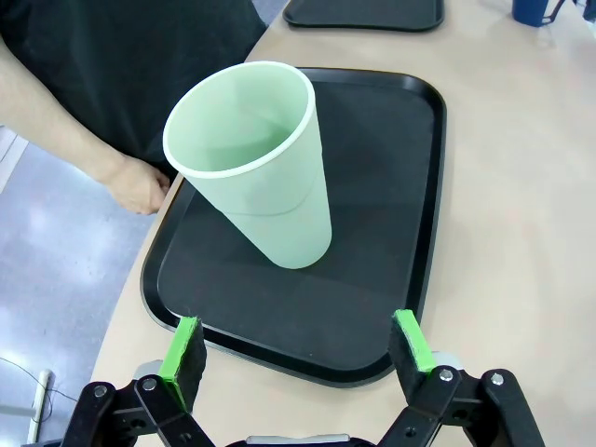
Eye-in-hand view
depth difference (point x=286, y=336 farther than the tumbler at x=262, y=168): 11.8 cm
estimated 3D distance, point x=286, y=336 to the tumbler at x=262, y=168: 16.6 cm
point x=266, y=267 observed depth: 30.2 cm
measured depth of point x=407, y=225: 29.0 cm
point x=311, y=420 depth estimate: 23.7 cm
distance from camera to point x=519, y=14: 39.0 cm
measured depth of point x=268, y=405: 25.0 cm
